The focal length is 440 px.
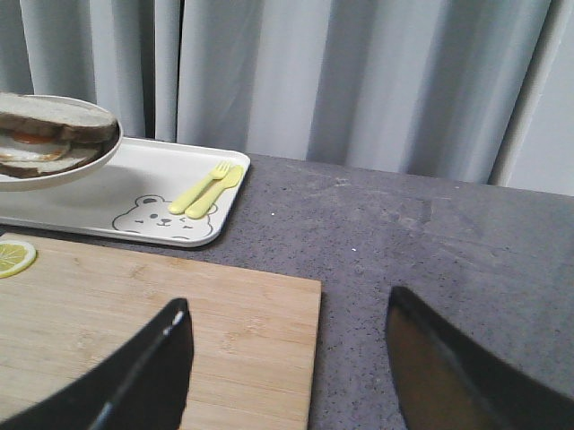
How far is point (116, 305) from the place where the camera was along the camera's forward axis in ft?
1.24

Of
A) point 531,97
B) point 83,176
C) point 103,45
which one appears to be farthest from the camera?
point 103,45

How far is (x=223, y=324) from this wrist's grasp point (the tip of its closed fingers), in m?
0.27

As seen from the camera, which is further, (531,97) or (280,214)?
(531,97)

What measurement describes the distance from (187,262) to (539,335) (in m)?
0.34

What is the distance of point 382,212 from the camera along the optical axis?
0.60 metres

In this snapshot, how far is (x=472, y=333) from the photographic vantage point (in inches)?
16.12

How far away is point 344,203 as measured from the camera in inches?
24.20

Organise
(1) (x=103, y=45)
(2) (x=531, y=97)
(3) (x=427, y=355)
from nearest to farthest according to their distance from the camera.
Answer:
(3) (x=427, y=355), (2) (x=531, y=97), (1) (x=103, y=45)

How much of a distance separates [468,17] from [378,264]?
1.366 ft

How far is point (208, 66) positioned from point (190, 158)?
0.15 m

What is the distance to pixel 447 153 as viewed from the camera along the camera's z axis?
0.76 meters

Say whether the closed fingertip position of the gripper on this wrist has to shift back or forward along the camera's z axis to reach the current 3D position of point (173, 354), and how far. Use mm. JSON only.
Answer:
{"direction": "back", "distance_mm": 23}

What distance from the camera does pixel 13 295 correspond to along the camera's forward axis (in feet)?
1.24

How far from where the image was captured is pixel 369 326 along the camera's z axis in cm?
40.7

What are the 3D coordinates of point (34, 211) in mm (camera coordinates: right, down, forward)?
(-290, 8, 518)

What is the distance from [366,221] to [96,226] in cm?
32.9

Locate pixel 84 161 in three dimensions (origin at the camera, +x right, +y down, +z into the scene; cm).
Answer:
(-21.4, -4.6, 47.7)

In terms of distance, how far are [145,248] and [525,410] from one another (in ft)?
1.50

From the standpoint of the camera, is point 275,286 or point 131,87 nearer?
point 275,286

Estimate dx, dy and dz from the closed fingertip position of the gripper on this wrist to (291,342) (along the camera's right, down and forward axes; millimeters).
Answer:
(2, 80, 242)

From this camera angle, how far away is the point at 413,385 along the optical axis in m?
0.10

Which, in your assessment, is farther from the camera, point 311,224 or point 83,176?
point 311,224

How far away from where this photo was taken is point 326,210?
1.943 ft

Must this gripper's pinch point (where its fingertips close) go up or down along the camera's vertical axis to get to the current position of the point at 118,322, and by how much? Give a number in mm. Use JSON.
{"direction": "down", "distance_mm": 65}

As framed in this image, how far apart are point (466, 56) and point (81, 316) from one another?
0.64 metres

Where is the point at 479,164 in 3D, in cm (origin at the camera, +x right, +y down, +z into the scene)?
(32.2, -6.7, 73.4)
